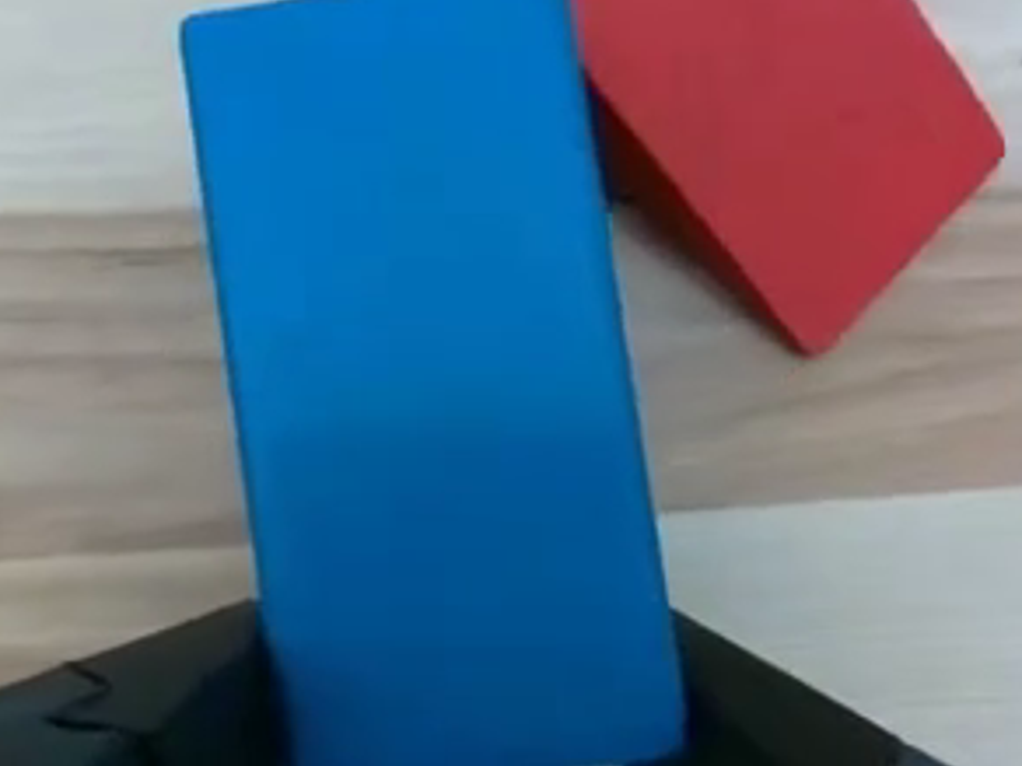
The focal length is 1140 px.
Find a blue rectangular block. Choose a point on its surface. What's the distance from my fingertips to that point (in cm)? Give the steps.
Where the fingertips would meet: pixel (448, 661), depth ≈ 11.0 cm
Blue rectangular block: pixel (467, 631), depth ≈ 8.3 cm
Ahead = object depth - fingertip depth = 8.3 - 11.0 = -2.7 cm
Right of the fingertips ≈ -0.1 cm
Down from the fingertips ≈ -0.7 cm
Distance = √(ahead² + right² + down²) = √((-2.7)² + (-0.1)² + (-0.7)²) = 2.8 cm
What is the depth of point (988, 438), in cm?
11.6
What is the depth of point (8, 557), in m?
0.120
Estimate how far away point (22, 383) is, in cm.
12.1
